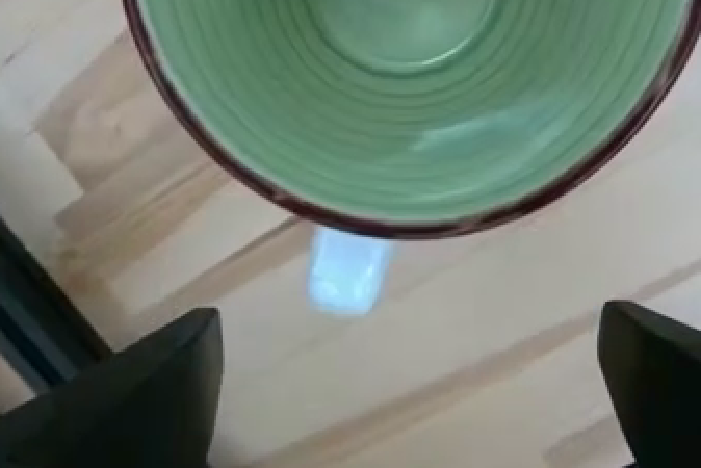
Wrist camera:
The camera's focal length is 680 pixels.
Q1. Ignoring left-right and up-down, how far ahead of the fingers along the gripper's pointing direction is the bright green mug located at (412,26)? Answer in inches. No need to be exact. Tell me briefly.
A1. About 4 inches, forward only.

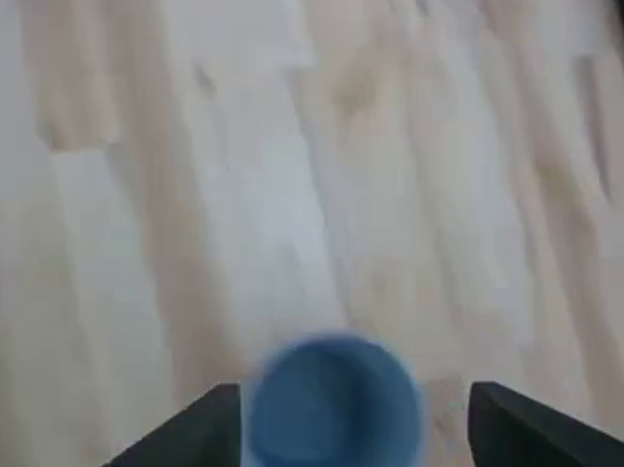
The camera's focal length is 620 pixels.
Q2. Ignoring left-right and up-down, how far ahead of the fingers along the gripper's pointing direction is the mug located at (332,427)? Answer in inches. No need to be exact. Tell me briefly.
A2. About 9 inches, forward only.

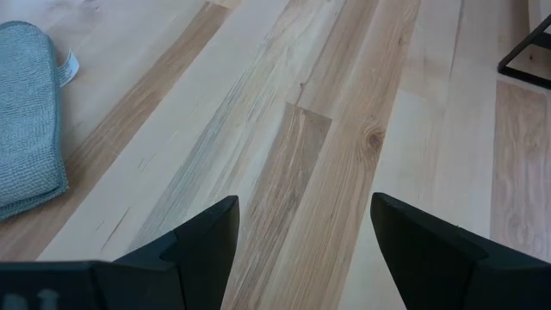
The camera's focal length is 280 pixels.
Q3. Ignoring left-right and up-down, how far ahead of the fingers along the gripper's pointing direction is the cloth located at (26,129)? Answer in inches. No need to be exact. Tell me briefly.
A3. About 3 inches, forward only.

